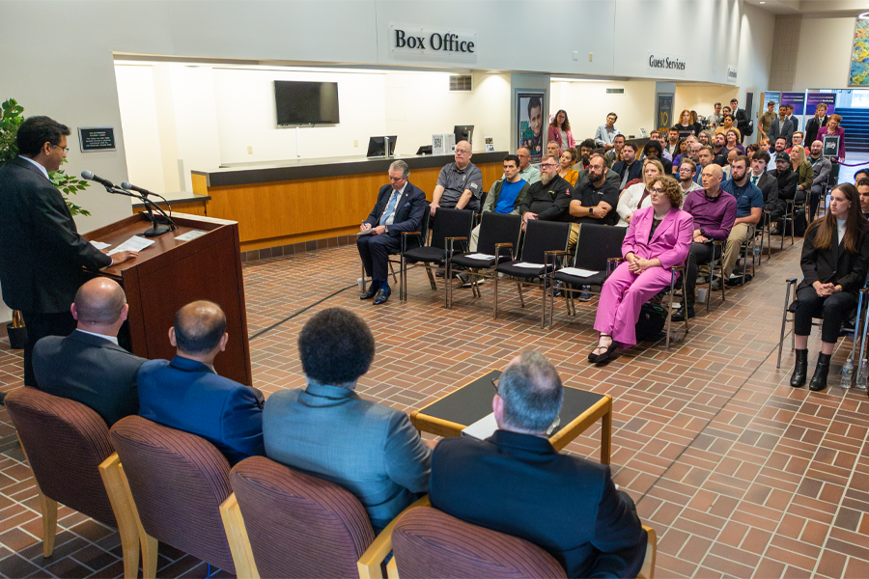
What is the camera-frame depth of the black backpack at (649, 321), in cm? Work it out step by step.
Edges: (656, 303), (644, 341)
Actual size parallel to the image plane ≈ 32.8 cm
Size in pixels = √((656 − 644)² + (341 − 303)²) = 40 px
Focal length ≈ 670 px
Distance from the camera = focal length × actual size / size in pixels = 670 × 32.8 / 40 = 549.4 cm
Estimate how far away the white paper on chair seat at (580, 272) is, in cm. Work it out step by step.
Edges: (557, 270), (598, 272)
Actual size parallel to the image plane ≈ 34.6 cm
Size in pixels = √((598 − 557)² + (272 − 270)²) = 41 px
Distance from the camera = focal length × actual size / size in pixels = 670 × 34.6 / 41 = 565.4 cm
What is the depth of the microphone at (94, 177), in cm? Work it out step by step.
Edges: (80, 173), (114, 186)
Actual size parallel to the image plane ≈ 18.7 cm
Size in pixels = √((114 − 80)² + (186 − 173)²) = 36 px
Distance from the camera = focal length × actual size / size in pixels = 670 × 18.7 / 36 = 348.0 cm
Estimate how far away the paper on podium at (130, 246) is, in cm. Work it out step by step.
Edges: (107, 254), (154, 240)
Actual size parallel to the image plane ≈ 26.4 cm
Size in pixels = √((154 − 107)² + (254 − 240)²) = 49 px
Distance from the camera = focal length × actual size / size in pixels = 670 × 26.4 / 49 = 361.0 cm
